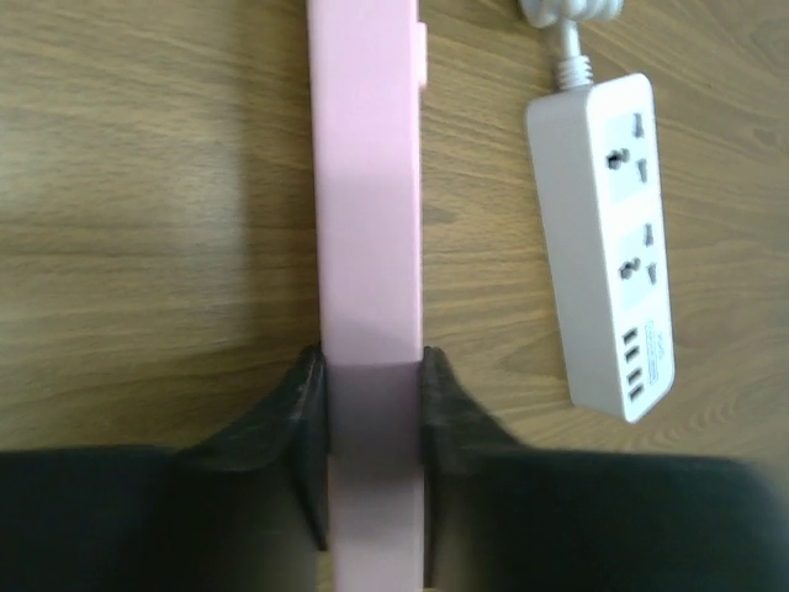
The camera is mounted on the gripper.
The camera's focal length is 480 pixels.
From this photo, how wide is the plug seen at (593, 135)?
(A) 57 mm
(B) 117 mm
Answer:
(A)
